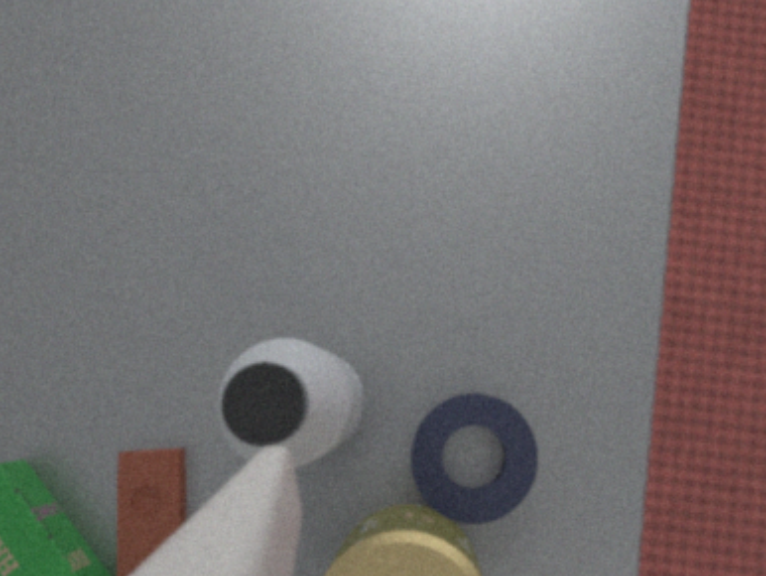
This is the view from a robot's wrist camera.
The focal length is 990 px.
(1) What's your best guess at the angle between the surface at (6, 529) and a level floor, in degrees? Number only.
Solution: 0
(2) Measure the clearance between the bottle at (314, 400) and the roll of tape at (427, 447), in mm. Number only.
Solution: 29
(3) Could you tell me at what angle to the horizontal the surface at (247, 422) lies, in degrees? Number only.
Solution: 0
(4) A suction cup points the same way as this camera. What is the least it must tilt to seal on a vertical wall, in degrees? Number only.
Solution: 83
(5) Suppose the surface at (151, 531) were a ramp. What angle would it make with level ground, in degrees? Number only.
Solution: 0
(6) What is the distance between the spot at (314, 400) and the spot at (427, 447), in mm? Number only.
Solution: 129
